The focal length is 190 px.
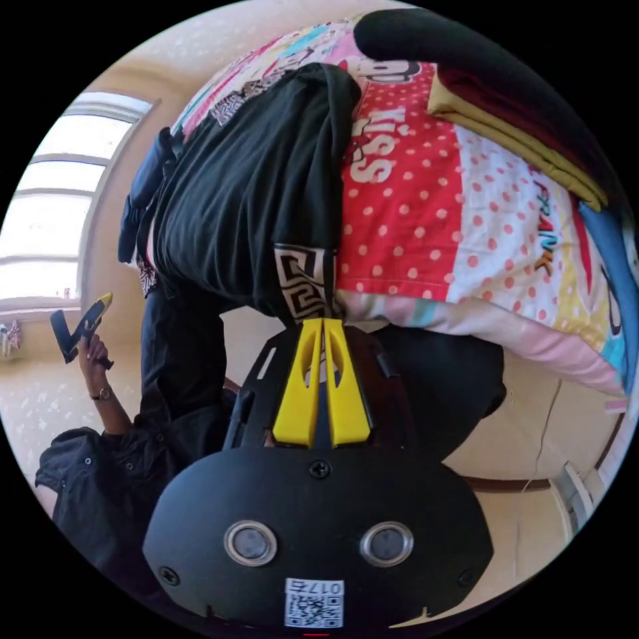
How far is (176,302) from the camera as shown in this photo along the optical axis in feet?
1.53

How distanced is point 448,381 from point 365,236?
207mm

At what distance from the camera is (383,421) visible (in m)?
0.06

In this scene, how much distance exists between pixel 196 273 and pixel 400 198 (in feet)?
1.32

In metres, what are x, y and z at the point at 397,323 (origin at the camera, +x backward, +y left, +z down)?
(-0.237, -0.102, -0.005)

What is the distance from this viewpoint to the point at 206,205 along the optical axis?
26.9cm

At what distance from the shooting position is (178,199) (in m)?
0.32

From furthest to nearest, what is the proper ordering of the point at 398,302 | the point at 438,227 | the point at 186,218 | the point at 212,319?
the point at 212,319, the point at 186,218, the point at 398,302, the point at 438,227

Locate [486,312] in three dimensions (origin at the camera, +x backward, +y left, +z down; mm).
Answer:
(-164, -188, -17)

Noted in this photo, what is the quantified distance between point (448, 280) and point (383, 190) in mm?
120

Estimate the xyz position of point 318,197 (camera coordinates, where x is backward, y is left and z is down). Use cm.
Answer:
(-18.0, 0.3, -14.4)

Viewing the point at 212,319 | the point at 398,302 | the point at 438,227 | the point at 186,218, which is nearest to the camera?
the point at 438,227

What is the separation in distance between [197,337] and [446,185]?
2.192 feet

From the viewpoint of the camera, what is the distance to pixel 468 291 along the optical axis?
0.16m

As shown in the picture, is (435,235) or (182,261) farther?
(182,261)

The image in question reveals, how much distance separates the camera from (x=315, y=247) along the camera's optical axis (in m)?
0.20

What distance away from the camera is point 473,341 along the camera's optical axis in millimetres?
199

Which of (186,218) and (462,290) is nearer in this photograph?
(462,290)

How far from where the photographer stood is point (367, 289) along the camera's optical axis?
0.22 meters

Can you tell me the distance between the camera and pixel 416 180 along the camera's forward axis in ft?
0.49

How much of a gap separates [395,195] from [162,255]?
1.841 ft

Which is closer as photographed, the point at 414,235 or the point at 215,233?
the point at 414,235

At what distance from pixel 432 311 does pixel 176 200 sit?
1.962 ft
